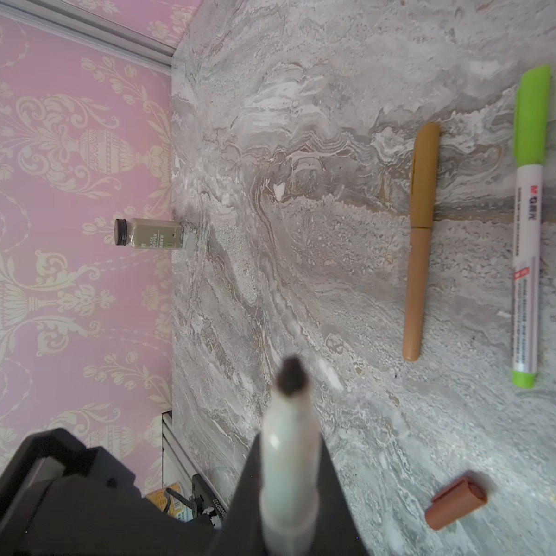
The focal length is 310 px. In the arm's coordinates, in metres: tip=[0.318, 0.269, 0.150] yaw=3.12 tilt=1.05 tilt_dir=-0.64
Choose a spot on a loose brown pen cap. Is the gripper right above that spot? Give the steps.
Loose brown pen cap: pixel (457, 501)
Where the gripper would land: (484, 376)
Offset right in the image ≈ -0.015 m
Offset up in the image ≈ -0.067 m
Image right, in the arm's axes = (cos(yaw), sin(yaw)) = (cos(3.12), sin(3.12)) = (-1.000, 0.022)
Image up, in the arm's axes = (-sin(yaw), cos(yaw)) = (-0.022, -1.000)
Move = offset right × image right + offset up × image up = -0.015 × (-1.000, 0.022) + (-0.067) × (-0.022, -1.000) = (0.016, 0.067) m
New position = tip + move = (0.318, 0.269) + (0.016, 0.067) = (0.334, 0.336) m
Length of the move = √(0.016² + 0.067²) = 0.069 m
Lined up (within 0.02 m)? 0.069 ≥ 0.02, so no
